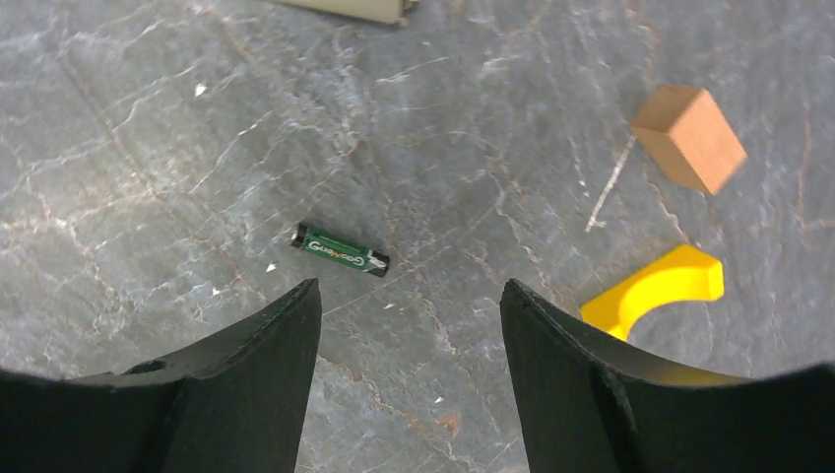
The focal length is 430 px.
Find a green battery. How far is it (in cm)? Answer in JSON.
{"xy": [314, 241], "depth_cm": 17.2}
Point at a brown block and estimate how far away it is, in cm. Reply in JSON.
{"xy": [679, 125], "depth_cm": 18.3}
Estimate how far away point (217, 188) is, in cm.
15.9
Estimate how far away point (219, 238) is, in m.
0.17
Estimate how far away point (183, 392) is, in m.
0.06
